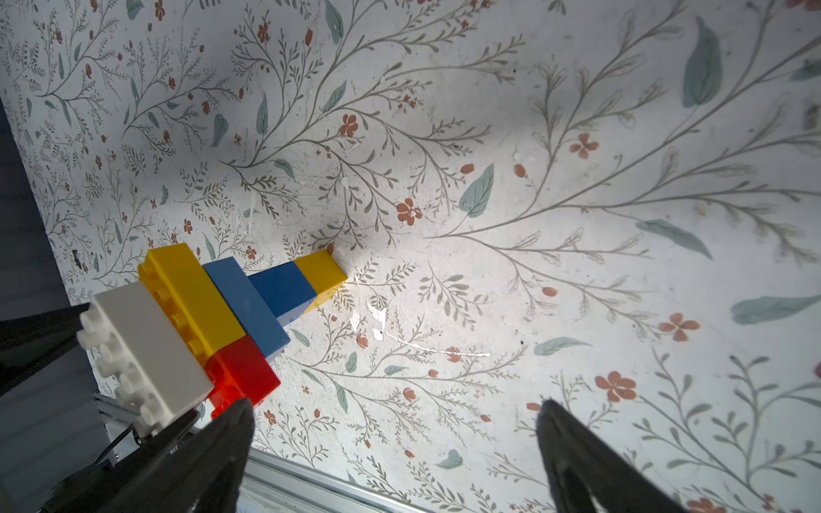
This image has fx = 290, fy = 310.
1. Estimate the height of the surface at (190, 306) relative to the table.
4.5 inches
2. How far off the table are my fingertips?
4.7 inches
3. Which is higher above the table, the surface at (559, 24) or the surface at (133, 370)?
the surface at (133, 370)
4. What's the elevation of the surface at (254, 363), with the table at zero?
4.0 inches
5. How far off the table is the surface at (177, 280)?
4.4 inches
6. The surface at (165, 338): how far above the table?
5.0 inches
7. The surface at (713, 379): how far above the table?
0.0 inches
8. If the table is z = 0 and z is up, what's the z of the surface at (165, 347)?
5.1 inches
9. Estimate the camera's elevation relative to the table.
7.6 inches
